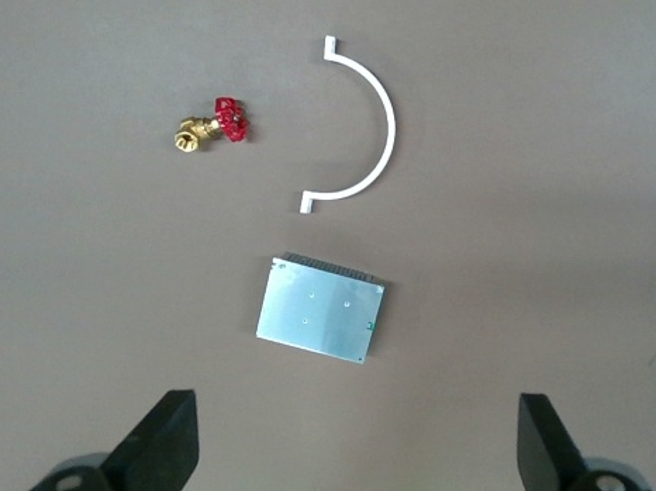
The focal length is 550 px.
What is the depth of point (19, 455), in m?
0.70
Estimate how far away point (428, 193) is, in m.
0.64
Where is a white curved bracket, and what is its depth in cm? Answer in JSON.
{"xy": [332, 55], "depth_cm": 59.6}
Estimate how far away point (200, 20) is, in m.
0.61
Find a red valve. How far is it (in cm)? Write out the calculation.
Pixel: (228, 111)
Edges: (225, 98), (239, 139)
Size in the image = √((239 − 225)² + (139 − 98)²) = 43 px
Physical size ≈ 4.7 cm
Distance from the camera = focal length × physical size / size in the image = 550 × 4.7 / 43 = 60.1 cm
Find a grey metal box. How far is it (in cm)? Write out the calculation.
Pixel: (320, 308)
Edges: (267, 293), (374, 321)
Size in the image = √((374 − 267)² + (321 − 293)²) = 111 px
Physical size ≈ 12.7 cm
Distance from the camera = focal length × physical size / size in the image = 550 × 12.7 / 111 = 62.9 cm
